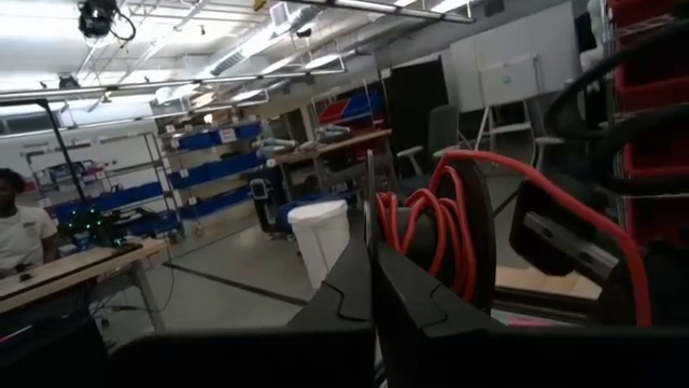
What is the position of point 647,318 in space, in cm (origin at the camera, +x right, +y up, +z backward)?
(11.1, -4.5, -12.7)

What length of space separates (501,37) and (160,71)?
4859 mm

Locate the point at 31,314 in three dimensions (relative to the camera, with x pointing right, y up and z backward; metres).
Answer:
(-1.643, -0.611, -1.800)

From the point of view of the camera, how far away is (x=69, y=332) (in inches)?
60.58

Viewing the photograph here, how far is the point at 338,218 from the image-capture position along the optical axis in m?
2.511

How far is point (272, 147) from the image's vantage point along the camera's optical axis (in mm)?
3822

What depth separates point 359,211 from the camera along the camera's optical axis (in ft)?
13.003

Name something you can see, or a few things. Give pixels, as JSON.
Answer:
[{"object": "red cord", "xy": [444, 227]}]

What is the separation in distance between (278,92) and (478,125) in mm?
3346

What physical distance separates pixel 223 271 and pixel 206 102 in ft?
10.724

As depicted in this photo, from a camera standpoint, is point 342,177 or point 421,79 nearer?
point 342,177

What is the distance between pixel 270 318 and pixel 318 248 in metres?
0.583

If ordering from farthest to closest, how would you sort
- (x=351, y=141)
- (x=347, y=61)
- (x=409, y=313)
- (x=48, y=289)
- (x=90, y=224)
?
(x=347, y=61) > (x=351, y=141) > (x=90, y=224) > (x=48, y=289) > (x=409, y=313)

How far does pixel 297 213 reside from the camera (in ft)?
8.509

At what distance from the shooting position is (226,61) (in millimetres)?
5295

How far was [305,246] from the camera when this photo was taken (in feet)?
8.512

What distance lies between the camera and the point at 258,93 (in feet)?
19.346

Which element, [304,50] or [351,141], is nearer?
[351,141]
